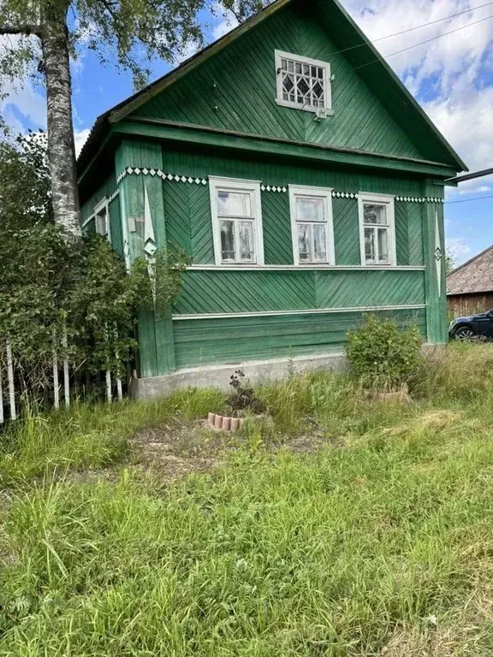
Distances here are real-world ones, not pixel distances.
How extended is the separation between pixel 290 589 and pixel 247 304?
525 centimetres

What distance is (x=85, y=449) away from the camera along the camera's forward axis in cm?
412

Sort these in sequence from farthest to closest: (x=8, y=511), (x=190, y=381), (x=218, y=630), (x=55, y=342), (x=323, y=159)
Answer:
(x=323, y=159), (x=190, y=381), (x=55, y=342), (x=8, y=511), (x=218, y=630)

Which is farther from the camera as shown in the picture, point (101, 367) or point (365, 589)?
point (101, 367)

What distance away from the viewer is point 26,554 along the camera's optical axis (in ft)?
8.34

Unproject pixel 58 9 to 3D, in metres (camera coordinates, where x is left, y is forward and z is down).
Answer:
(2.46, 5.67, -4.18)

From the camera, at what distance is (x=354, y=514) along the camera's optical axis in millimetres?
3047

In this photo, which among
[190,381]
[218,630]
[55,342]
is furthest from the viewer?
[190,381]

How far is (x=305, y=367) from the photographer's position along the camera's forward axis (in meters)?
7.74

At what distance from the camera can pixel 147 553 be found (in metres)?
2.57

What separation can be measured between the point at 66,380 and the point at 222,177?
13.2ft

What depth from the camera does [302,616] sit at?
2129 millimetres

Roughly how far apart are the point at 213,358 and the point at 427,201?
589 centimetres

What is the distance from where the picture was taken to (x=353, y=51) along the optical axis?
26.9 ft

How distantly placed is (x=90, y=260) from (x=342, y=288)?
4.69m

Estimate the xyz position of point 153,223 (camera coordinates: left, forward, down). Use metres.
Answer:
(1.35, 6.29, -1.52)

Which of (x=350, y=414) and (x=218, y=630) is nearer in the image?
(x=218, y=630)

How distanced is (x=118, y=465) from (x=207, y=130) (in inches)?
199

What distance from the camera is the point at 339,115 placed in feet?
27.2

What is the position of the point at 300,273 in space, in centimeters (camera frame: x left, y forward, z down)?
(-98, 777, -99)

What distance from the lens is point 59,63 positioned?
6.18 m

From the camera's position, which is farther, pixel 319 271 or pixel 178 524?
pixel 319 271

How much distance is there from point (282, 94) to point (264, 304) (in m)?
3.77
